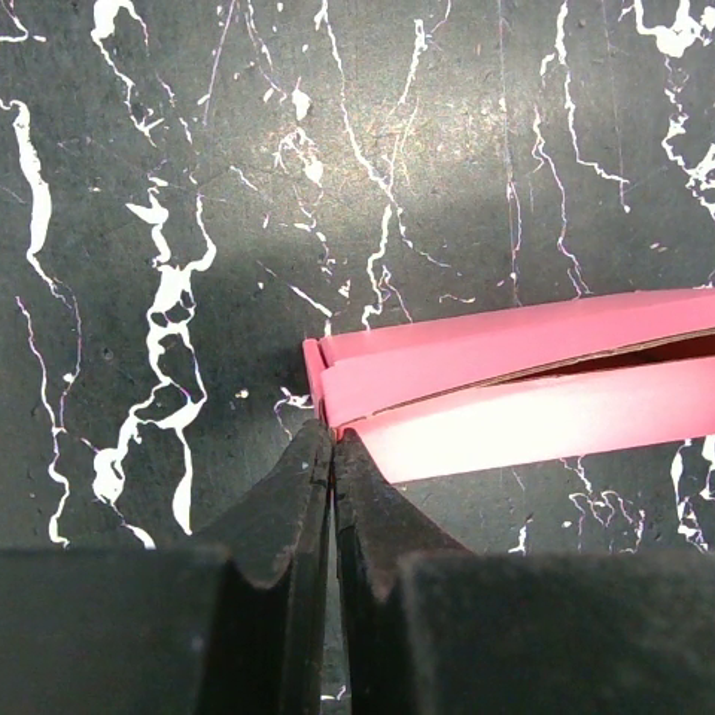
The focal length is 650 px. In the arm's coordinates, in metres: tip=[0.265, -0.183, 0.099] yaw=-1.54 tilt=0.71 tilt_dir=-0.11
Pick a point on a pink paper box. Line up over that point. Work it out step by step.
Pink paper box: pixel (517, 386)
Spot straight below the gripper: (307, 372)
Offset right in the image ~ 0.042 m
Offset up in the image ~ 0.012 m, after correcting for the viewing angle (in raw pixels, the point is below the landing spot)
Image right, in the arm's axes = (cos(yaw), sin(yaw)) = (cos(-1.54), sin(-1.54)) = (0.031, -1.000)
Image up, in the arm's axes = (-sin(yaw), cos(yaw)) = (1.000, 0.031)
Move = offset right * image right + offset up * image up = 0.042 * (0.031, -1.000) + 0.012 * (1.000, 0.031) = (0.013, -0.042) m
Target = tip + move = (0.265, -0.183) + (0.013, -0.042) = (0.278, -0.225) m
Length of the move = sqrt(0.013**2 + (-0.042)**2) = 0.044 m
Lined up before moving (within 0.02 m)? 0.044 >= 0.02, so no
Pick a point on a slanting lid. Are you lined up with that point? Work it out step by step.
Slanting lid: pixel (393, 365)
Spot straight below the gripper: (307, 372)
Offset right in the image ~ 0.014 m
Offset up in the image ~ 0.018 m
Image right, in the arm's axes = (cos(yaw), sin(yaw)) = (cos(-1.54), sin(-1.54)) = (0.031, -1.000)
Image up, in the arm's axes = (-sin(yaw), cos(yaw)) = (1.000, 0.031)
Move = offset right * image right + offset up * image up = 0.014 * (0.031, -1.000) + 0.018 * (1.000, 0.031) = (0.018, -0.013) m
Target = tip + move = (0.265, -0.183) + (0.018, -0.013) = (0.283, -0.196) m
Length of the move = sqrt(0.018**2 + (-0.013)**2) = 0.022 m
Lined up (within 0.02 m)? 0.022 >= 0.02, so no
